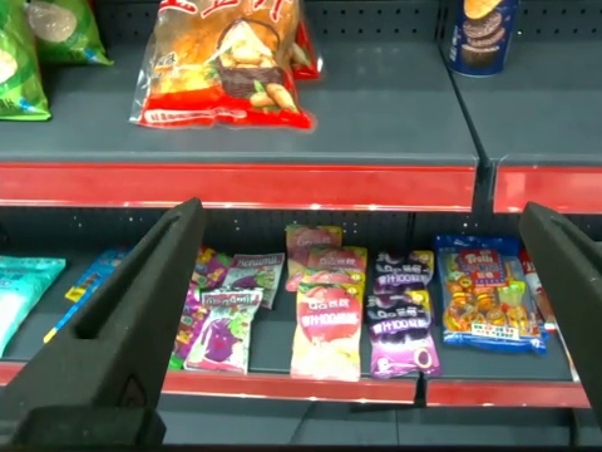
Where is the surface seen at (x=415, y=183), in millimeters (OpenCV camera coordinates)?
(101, -36, 357)

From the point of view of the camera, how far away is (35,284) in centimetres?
87.8

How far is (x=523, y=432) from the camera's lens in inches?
36.22

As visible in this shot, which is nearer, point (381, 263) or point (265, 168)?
point (265, 168)

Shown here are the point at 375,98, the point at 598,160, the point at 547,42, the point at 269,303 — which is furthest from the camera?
the point at 269,303

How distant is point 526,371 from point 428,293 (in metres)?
0.198

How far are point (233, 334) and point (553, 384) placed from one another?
20.50 inches

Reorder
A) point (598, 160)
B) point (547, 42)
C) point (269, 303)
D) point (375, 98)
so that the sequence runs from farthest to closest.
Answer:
point (269, 303)
point (547, 42)
point (375, 98)
point (598, 160)

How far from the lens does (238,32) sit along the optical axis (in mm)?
401

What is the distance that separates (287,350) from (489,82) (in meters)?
0.503

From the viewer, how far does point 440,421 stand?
957 millimetres

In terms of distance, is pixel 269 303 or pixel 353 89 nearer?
pixel 353 89

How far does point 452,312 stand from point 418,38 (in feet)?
1.415

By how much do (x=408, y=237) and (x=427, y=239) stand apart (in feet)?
0.125

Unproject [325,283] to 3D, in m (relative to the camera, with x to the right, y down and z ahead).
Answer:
(0.045, 0.104, 0.746)

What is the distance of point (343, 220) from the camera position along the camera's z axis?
2.714ft

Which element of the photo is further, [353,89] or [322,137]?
[353,89]

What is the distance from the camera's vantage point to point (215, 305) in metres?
0.754

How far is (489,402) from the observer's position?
2.079 feet

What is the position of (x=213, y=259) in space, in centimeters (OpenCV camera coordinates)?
(-17.3, 6.8, 84.7)

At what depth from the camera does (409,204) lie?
363mm

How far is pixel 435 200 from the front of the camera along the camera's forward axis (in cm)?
35.9

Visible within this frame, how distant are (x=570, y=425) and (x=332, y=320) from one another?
0.692 metres
